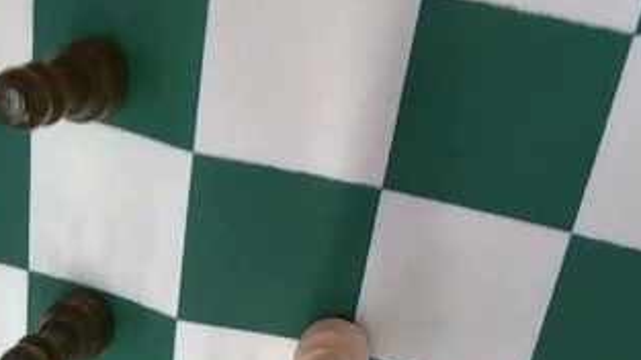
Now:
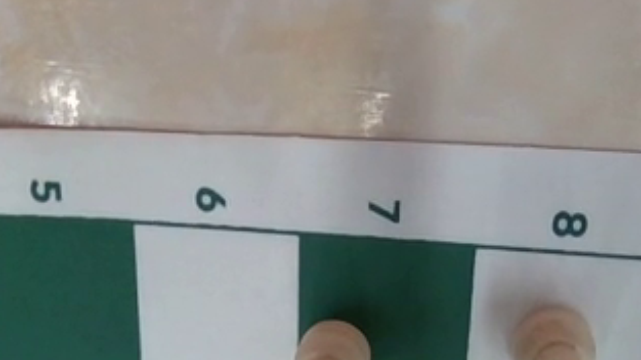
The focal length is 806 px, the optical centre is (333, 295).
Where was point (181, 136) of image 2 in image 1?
out of view
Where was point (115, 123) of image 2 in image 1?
out of view
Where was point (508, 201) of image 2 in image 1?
out of view
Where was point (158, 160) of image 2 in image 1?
out of view
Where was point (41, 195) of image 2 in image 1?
out of view
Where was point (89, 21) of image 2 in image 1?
out of view
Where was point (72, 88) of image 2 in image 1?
out of view
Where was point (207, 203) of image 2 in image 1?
out of view
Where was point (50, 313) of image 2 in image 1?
out of view
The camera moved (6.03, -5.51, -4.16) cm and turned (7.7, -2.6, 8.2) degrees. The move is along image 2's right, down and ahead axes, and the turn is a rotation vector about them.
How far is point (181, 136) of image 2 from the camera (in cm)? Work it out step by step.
In image 1: out of view, so can't triangulate
Depth by eye ≈ 16.8 cm
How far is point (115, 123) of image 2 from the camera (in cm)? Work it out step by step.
In image 1: out of view, so can't triangulate
Depth by eye ≈ 17.1 cm
